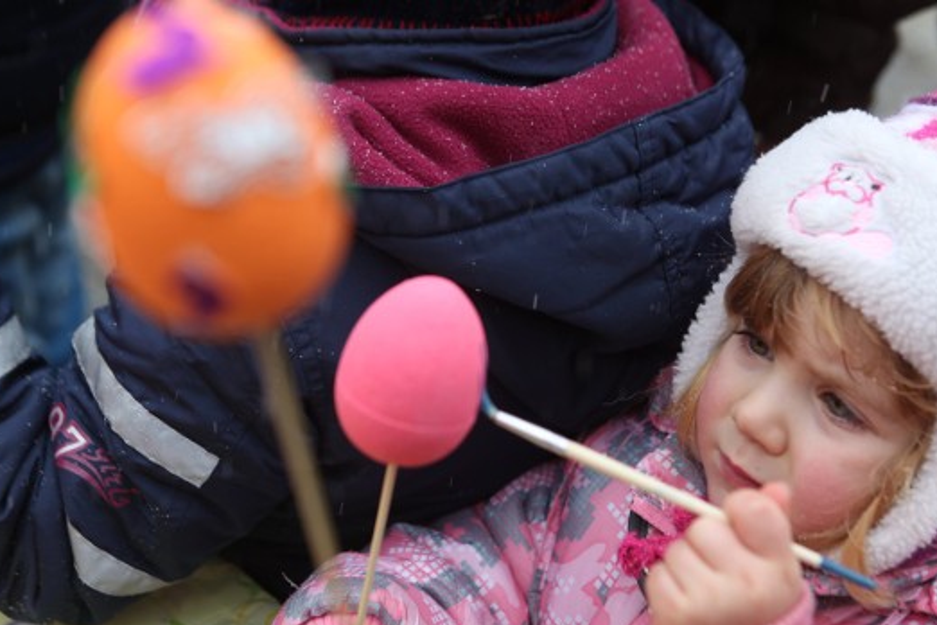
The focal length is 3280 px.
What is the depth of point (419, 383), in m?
1.100
